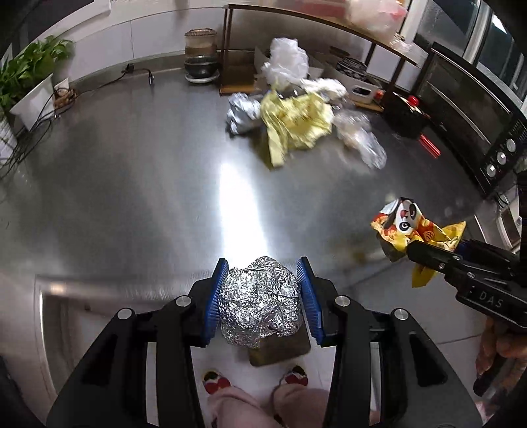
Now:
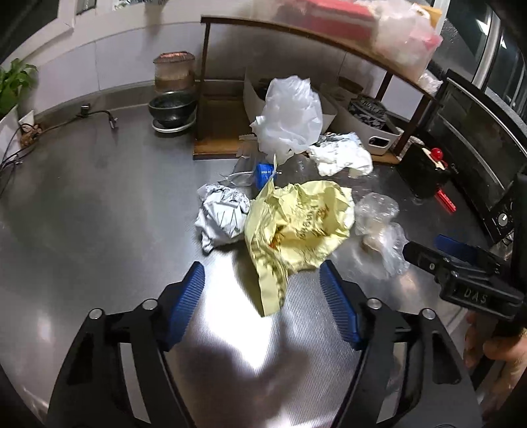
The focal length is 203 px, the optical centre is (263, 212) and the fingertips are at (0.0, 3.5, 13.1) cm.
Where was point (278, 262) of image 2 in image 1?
[280, 127]
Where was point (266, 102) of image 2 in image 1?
[271, 53]
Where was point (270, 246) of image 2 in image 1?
[275, 119]
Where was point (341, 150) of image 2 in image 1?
[321, 82]
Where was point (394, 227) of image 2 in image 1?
[367, 133]
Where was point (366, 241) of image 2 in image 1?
[346, 142]
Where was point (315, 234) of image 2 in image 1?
[304, 119]
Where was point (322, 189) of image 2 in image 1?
[308, 97]
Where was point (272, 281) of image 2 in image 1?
[277, 137]
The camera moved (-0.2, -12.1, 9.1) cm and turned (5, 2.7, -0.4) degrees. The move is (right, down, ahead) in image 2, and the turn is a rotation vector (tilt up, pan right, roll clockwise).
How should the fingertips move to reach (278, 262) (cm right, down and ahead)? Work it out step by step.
Same point in image 1: (280, 127)
Lens distortion: too large to triangulate
Depth ≈ 15.0 cm
Right of the camera = (x - centre x) * depth / focal length = (278 - 263) * 15.0 / 203 = 1.1 cm
Down from the camera = (y - centre y) * depth / focal length = (262 - 212) * 15.0 / 203 = 3.7 cm
From the fingertips = (right, down, depth) - fingertips = (1.1, 3.7, 15.0) - (0.0, 3.5, 13.1) = (1.1, 0.2, 1.9) cm
Between the fingers? no
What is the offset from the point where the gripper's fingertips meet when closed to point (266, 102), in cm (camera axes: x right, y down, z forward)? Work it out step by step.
Same point in image 1: (271, 53)
Lens distortion: too large to triangulate
Depth ≈ 17.9 cm
Right of the camera ≈ 0.2 cm
Down from the camera ≈ -10.8 cm
From the fingertips = (right, down, depth) - fingertips = (0.2, -10.8, 17.9) - (0.0, 3.5, 13.1) = (0.2, -14.3, 4.8) cm
Between the fingers? no
